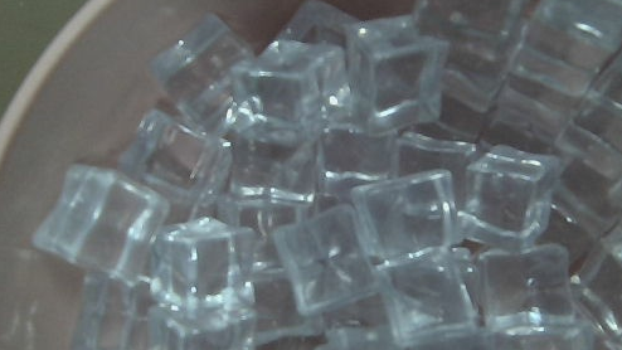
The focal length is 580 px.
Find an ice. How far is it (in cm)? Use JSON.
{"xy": [105, 218], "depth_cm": 15.7}
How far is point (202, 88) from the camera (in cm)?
15.8
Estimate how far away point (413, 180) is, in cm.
16.0
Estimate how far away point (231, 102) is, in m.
0.159
